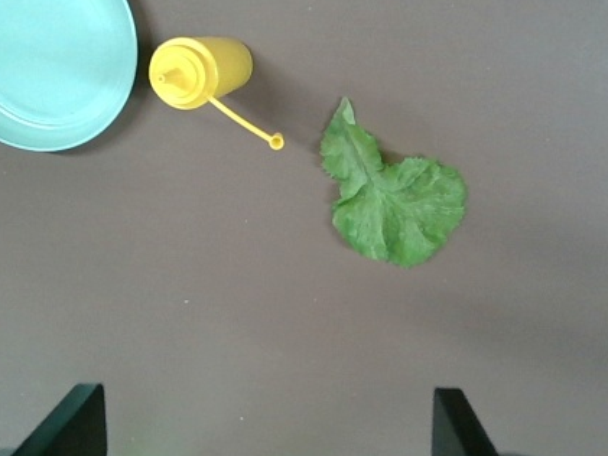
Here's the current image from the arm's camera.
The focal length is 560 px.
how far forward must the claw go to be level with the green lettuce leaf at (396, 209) 0.364m
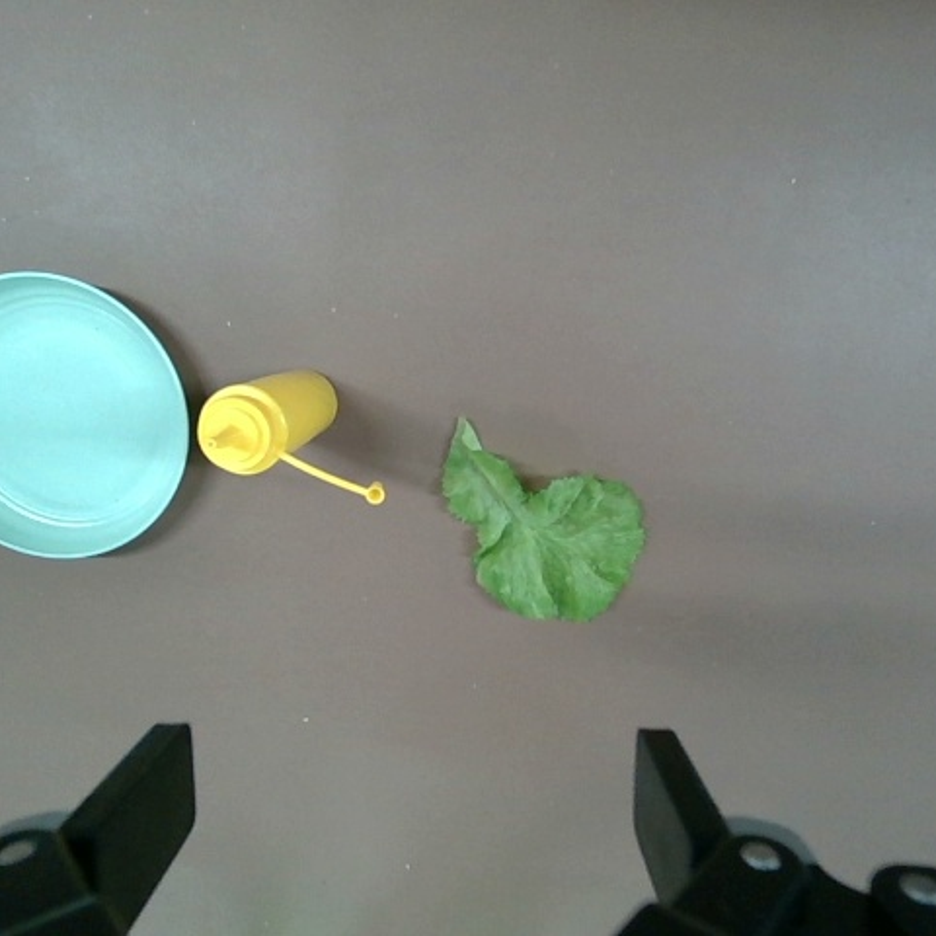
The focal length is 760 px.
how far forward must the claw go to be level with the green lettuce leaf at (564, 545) 0.372m
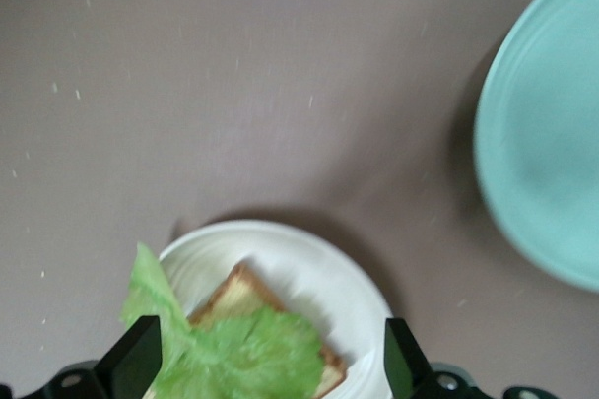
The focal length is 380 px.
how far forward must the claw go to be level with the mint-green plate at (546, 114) 0.069m
